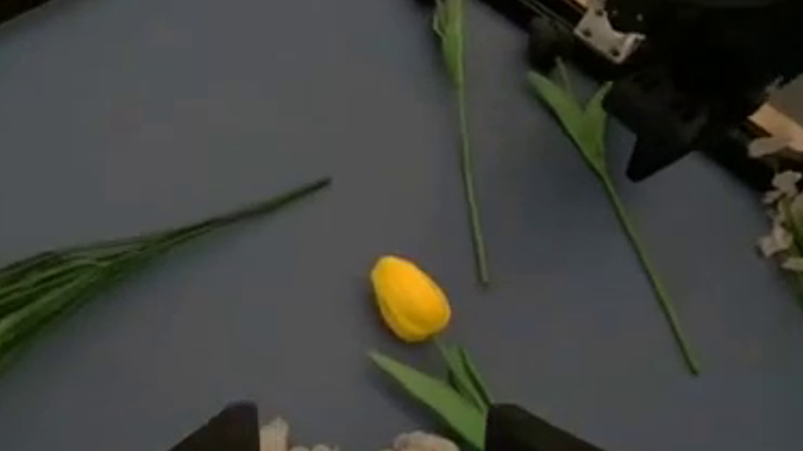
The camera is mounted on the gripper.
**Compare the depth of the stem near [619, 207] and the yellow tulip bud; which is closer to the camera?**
yellow tulip bud

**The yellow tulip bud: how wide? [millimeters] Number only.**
32

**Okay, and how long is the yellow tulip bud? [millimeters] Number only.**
48

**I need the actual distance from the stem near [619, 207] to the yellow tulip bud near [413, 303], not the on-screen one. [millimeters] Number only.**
254

